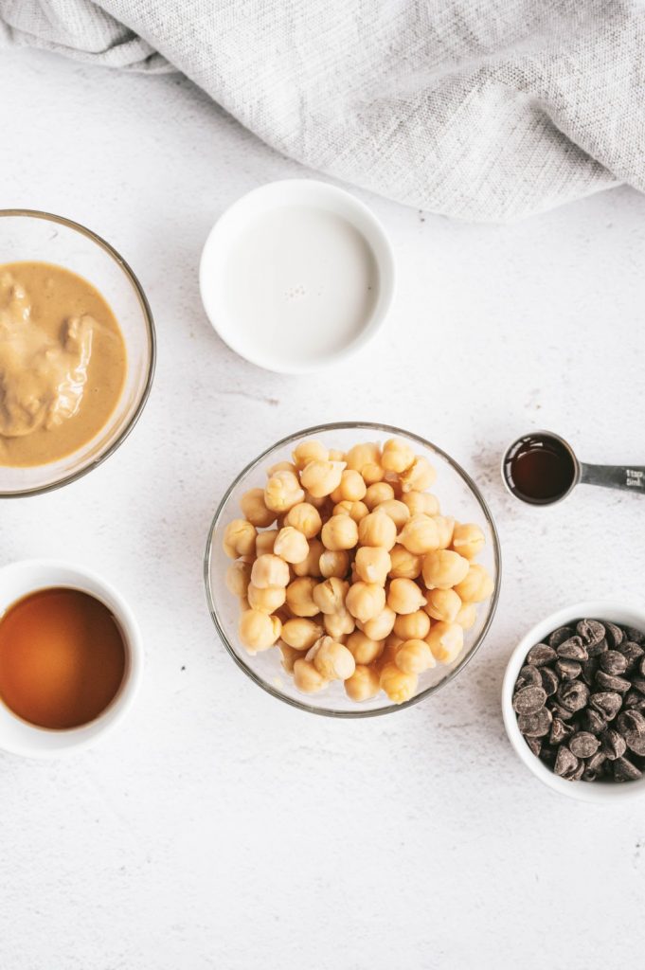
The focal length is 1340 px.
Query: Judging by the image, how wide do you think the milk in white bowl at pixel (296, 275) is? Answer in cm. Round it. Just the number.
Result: 7
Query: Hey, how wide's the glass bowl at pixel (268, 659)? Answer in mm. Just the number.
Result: 105
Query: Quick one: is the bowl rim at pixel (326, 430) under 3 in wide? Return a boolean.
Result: False
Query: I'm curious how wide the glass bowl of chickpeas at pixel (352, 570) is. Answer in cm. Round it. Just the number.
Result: 10
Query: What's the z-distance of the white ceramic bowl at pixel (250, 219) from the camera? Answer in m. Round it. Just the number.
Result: 0.49
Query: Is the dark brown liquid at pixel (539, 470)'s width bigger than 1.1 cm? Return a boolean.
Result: True
